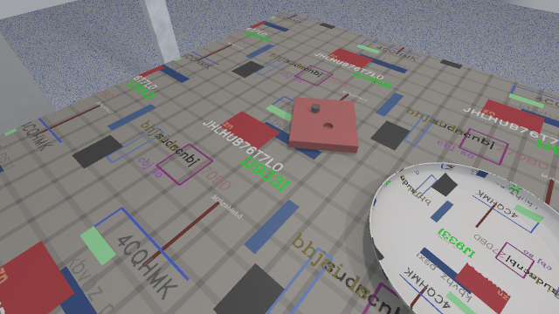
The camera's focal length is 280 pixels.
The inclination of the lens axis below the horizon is 47 deg.
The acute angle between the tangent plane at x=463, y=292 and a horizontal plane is 0 deg.
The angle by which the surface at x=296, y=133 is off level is 0 deg.
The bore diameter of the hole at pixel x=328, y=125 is 1.3 cm.
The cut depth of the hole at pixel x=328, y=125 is 0.5 cm.
